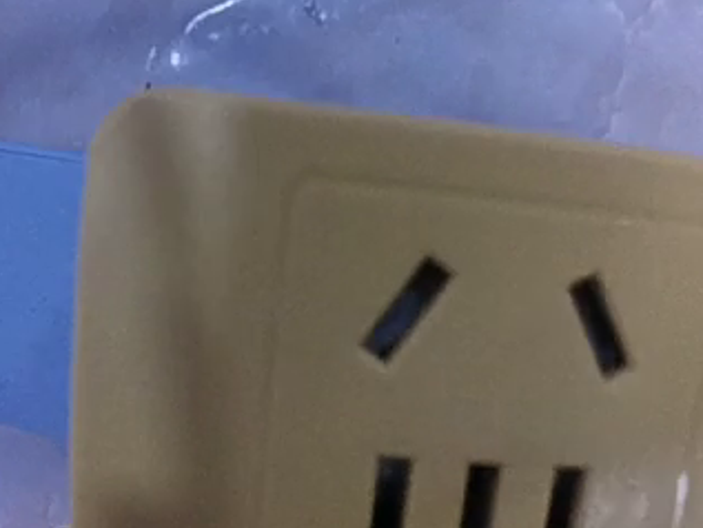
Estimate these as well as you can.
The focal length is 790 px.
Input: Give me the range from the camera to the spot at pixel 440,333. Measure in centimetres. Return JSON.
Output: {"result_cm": 5.2}
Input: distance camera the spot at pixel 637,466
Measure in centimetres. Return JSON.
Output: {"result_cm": 5.3}
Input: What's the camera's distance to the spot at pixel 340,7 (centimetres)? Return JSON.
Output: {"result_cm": 13.4}
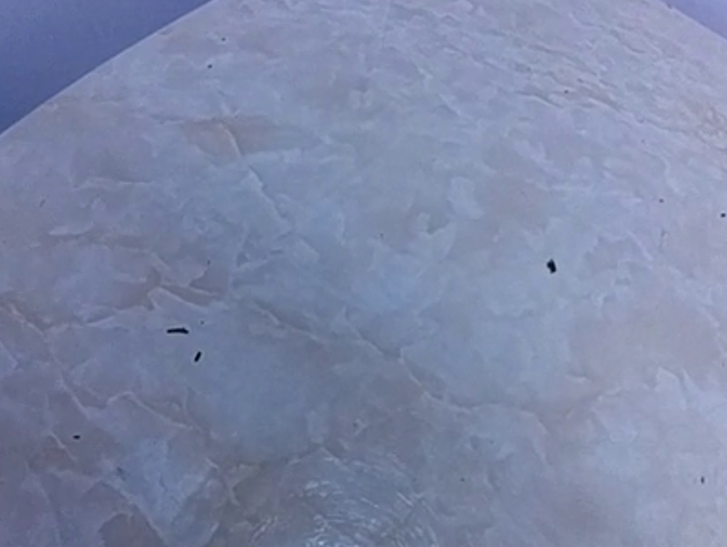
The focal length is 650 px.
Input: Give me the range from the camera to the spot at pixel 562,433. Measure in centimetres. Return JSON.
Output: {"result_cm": 22.9}
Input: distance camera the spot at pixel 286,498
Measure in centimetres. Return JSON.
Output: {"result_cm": 19.9}
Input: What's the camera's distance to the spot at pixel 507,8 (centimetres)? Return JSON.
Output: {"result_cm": 41.9}
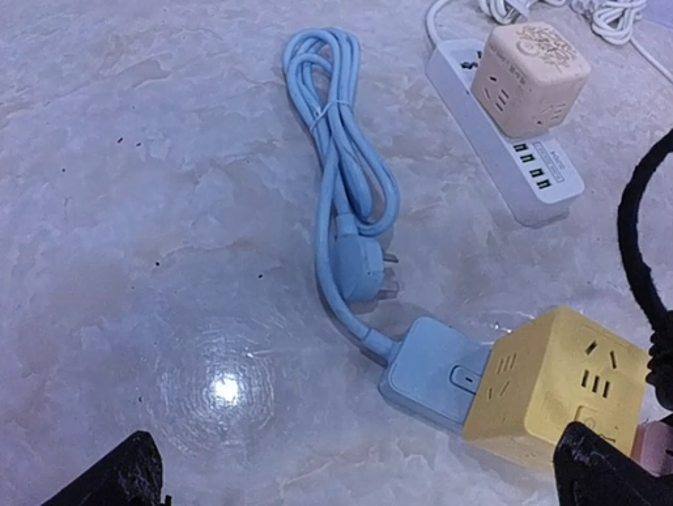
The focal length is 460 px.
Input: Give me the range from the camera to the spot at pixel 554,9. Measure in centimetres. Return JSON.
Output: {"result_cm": 45.6}
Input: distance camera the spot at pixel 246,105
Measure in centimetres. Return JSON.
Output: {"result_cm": 31.2}
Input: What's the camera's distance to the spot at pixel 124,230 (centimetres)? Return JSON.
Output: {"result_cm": 25.8}
